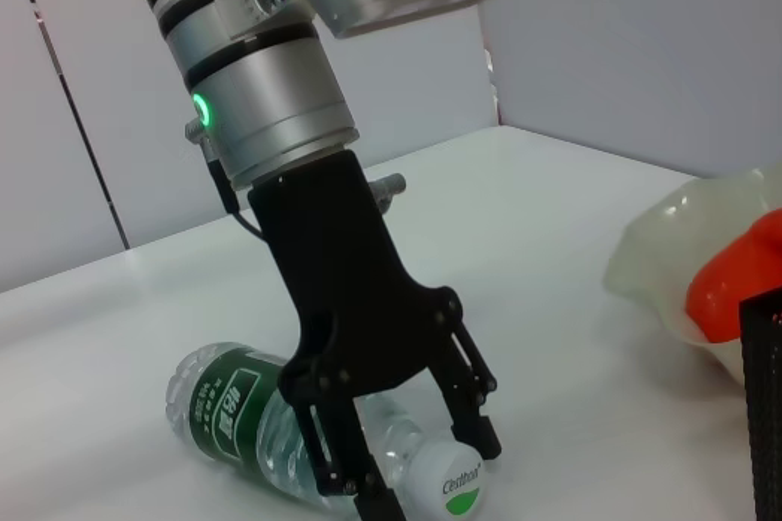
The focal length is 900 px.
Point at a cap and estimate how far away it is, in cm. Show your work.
Pixel: (445, 476)
Edges: (406, 483), (482, 483)
Size in the image = 482 - 406 = 76 px
Actual size ~ 3.1 cm
Distance = focal length * actual size / size in the image = 900 * 3.1 / 76 = 36.7 cm
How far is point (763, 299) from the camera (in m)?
0.288
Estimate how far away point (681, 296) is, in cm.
45.9
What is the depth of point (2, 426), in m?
0.574
